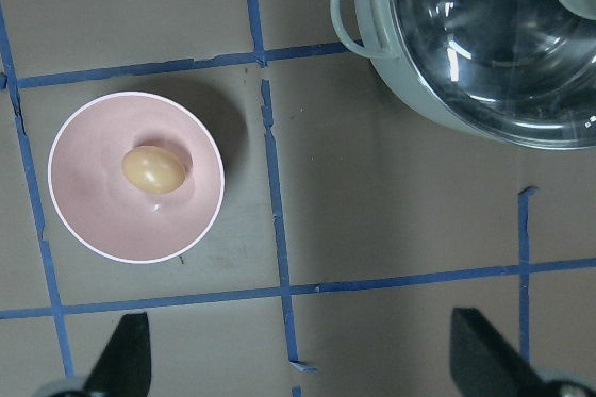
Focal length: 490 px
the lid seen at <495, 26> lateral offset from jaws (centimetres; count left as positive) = -14
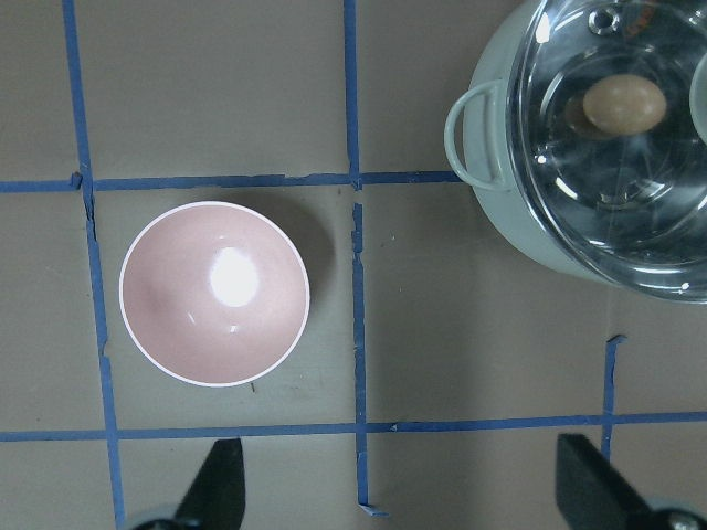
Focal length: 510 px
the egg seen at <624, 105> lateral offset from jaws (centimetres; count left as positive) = -17
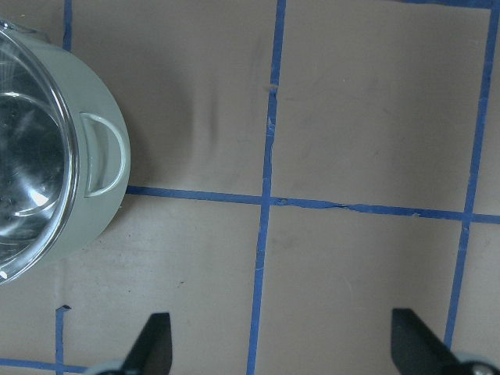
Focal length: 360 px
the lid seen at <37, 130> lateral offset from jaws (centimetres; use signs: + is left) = +24
